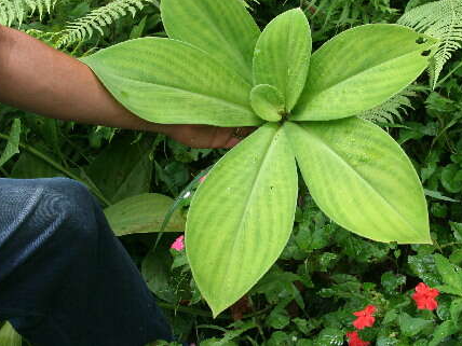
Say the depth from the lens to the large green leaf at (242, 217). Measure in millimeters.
Approximately 1392 mm.
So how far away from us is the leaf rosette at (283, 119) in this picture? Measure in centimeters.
Estimated at 148.6 cm.
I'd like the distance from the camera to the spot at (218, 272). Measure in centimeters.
It's about 135.5 cm away.
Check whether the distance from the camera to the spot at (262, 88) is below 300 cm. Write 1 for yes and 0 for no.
1
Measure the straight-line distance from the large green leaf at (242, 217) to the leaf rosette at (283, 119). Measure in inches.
They're about 6.6 in apart.
